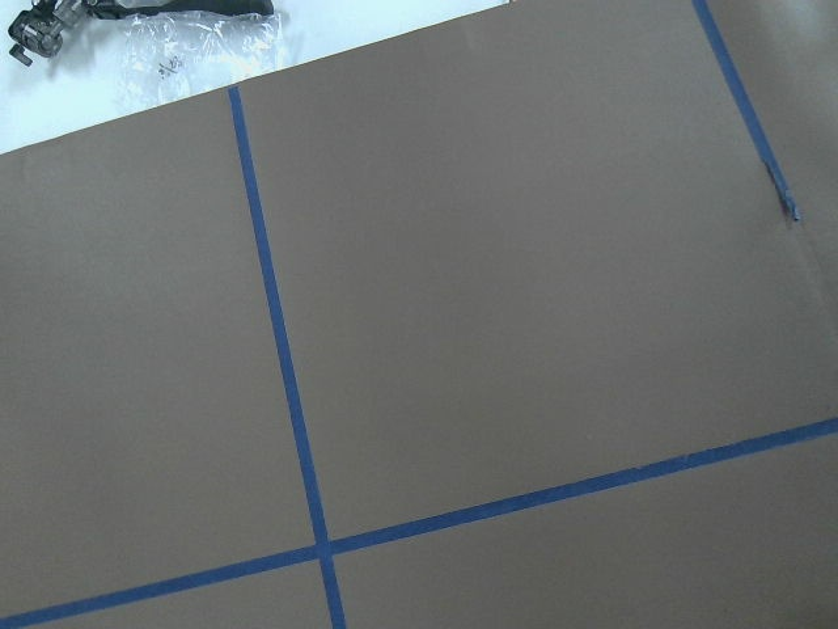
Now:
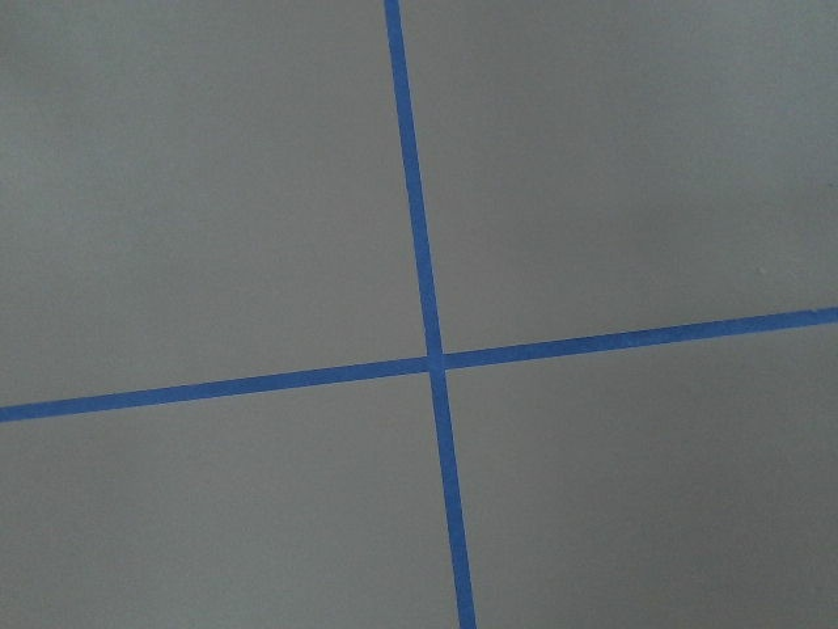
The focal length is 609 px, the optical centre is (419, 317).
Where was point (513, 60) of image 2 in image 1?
[365, 281]
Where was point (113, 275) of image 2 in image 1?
[50, 500]
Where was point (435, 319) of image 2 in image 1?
[319, 510]
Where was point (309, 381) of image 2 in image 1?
[218, 578]
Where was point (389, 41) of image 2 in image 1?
[264, 276]
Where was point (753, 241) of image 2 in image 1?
[578, 412]
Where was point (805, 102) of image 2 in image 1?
[607, 288]
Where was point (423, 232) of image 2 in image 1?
[304, 435]
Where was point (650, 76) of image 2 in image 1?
[477, 281]
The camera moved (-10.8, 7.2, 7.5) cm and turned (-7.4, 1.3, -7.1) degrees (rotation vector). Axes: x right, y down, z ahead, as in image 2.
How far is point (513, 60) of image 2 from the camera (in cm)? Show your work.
Same point in image 1: (365, 281)
Lens distortion: small
Without the rotation = (365, 281) rotated by (7.4, -1.3, 7.1) degrees = (360, 194)
Disparity in x = 360 − 513 = -153 px
Pixels from centre = 360 − 419 = -59 px
Depth = (focal length × move right − pixels from centre × move ahead) / disparity = (609 × (-10.8) − (-59) × 7.5) / (-153) = (-6577.2 − (-442.5)) / (-153) = -6134.7 / (-153) = 40.1 cm
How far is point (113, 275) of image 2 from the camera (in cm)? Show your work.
Same point in image 1: (50, 500)
Lens distortion: small
Without the rotation = (50, 500) rotated by (7.4, -1.3, 7.1) degrees = (26, 372)
Disparity in y = 372 − 275 = 97 px
Pixels from centre = 372 − 317 = 55 px
Depth = (focal length × move down − pixels from centre × move ahead) / disparity = (609 × 7.2 − 55 × 7.5) / 97 = (4384.8 − 412.5) / 97 = 3972.3 / 97 = 41.0 cm
